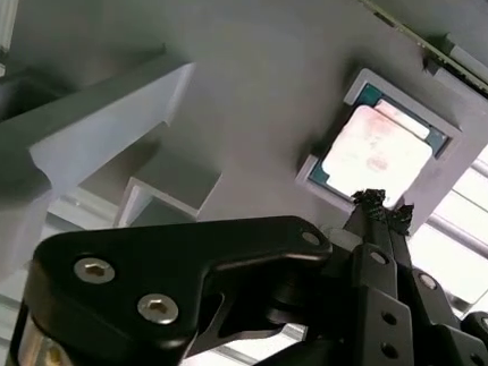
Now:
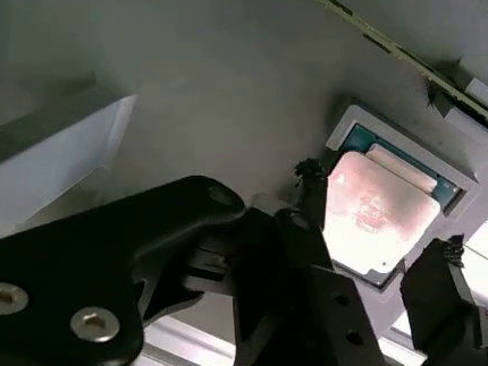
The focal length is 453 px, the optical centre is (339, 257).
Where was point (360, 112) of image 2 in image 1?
[370, 74]
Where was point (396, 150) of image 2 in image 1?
[397, 104]
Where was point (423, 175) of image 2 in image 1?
[419, 124]
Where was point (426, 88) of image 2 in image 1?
[421, 56]
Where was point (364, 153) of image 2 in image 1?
[373, 107]
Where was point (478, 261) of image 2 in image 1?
[463, 203]
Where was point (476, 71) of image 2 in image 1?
[459, 42]
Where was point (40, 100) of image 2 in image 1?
[119, 65]
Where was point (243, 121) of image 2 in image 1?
[278, 83]
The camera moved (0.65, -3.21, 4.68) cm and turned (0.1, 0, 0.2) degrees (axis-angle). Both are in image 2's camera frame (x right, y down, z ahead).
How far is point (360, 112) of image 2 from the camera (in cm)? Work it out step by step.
Match in image 1: (370, 74)
Lens distortion: small
With the camera's turn undone = (370, 74) rotated by (-0.1, 0, -0.2) degrees = (369, 75)
Disparity in y = 75 - 112 = -37 px
Pixels from centre = 75 - 257 = -182 px
Depth = (focal length × move down - pixels from centre × move ahead) / disparity = (453 × (-3.21) - (-182) × 4.68) / (-37) = (-1454.13 - (-851.76)) / (-37) = -602.37 / (-37) = 16.3 cm
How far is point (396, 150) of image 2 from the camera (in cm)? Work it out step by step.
Match in image 1: (397, 104)
Lens distortion: small
With the camera's turn undone = (397, 104) rotated by (-0.1, 0, -0.2) degrees = (396, 105)
Disparity in y = 105 - 150 = -45 px
Pixels from centre = 105 - 257 = -152 px
Depth = (focal length × move down - pixels from centre × move ahead) / disparity = (453 × (-3.21) - (-152) × 4.68) / (-45) = (-1454.13 - (-711.36)) / (-45) = -742.77 / (-45) = 16.5 cm
